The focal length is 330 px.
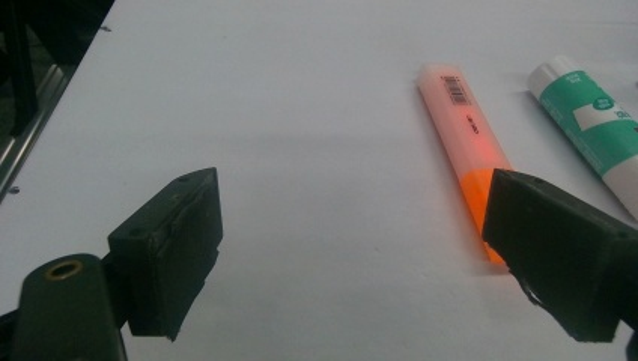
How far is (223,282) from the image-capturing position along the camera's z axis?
0.413ft

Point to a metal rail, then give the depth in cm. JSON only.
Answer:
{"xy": [23, 142], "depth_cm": 100.3}

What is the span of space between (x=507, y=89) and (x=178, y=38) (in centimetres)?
21.3

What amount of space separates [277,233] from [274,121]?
0.216ft

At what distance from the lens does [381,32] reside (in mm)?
231

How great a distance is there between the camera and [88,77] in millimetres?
185

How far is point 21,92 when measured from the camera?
0.987 metres

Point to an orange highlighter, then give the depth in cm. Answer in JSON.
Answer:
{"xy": [465, 142], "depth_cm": 15.6}

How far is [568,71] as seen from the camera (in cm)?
17.9

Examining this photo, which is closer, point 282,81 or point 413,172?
point 413,172

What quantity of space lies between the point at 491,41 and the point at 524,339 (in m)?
0.202

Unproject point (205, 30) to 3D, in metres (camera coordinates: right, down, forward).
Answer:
(-0.076, -0.100, 0.217)

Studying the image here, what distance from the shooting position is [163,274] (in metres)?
0.066

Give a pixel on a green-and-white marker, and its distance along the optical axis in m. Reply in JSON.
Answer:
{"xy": [595, 128], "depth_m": 0.162}

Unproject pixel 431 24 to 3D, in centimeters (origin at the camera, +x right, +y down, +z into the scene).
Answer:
(8.3, -11.6, 24.2)

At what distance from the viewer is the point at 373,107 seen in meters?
0.186

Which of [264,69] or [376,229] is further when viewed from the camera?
[264,69]

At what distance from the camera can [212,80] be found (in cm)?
19.0

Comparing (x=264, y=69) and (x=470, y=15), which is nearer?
(x=264, y=69)

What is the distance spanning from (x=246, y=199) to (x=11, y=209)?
0.320 ft
